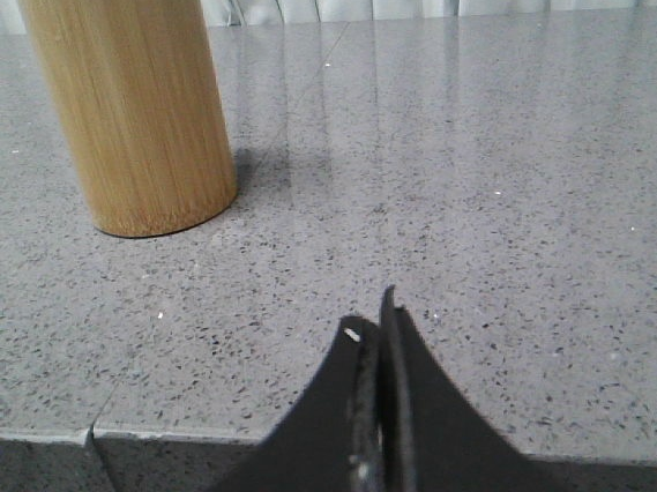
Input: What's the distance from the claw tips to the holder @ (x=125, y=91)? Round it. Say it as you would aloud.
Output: Twenty centimetres
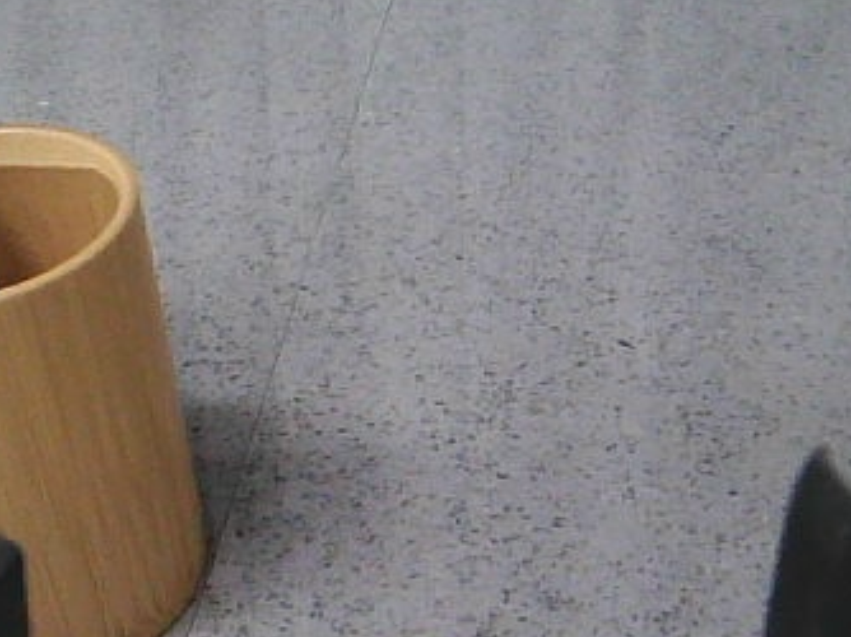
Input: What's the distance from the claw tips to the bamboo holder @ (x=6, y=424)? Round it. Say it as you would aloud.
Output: Twenty centimetres
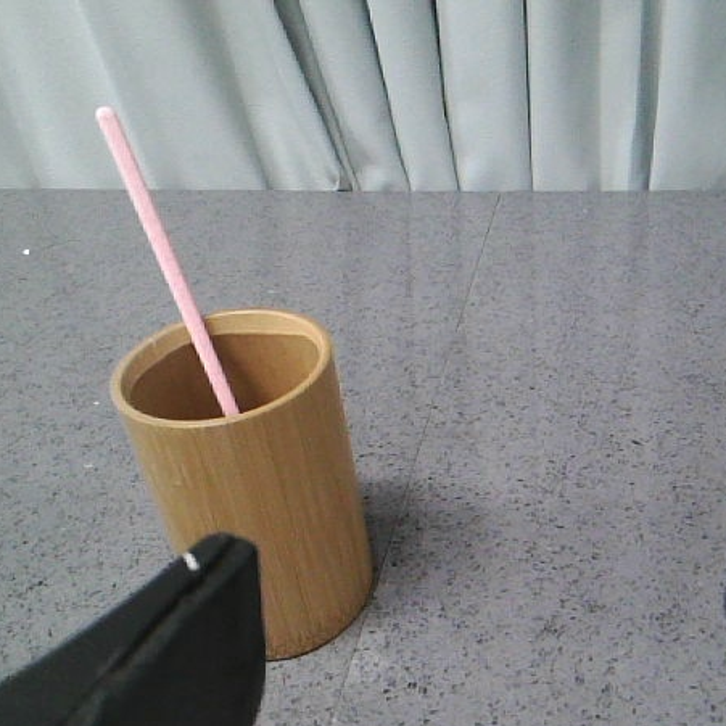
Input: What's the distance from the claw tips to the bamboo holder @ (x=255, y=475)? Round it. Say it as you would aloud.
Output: Nineteen centimetres
